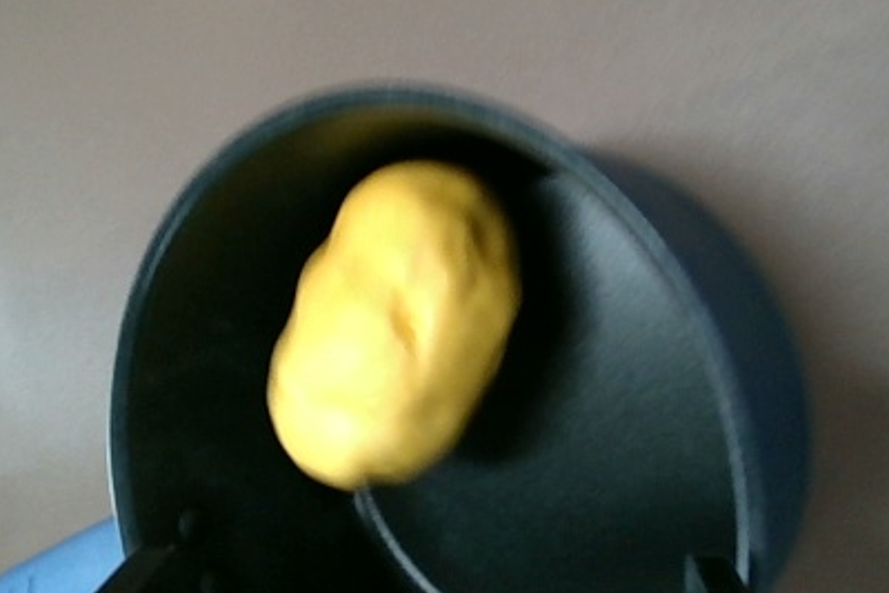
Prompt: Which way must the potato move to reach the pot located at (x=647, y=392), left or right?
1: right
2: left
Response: 1

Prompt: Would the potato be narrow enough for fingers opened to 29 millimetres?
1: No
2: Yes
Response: 1

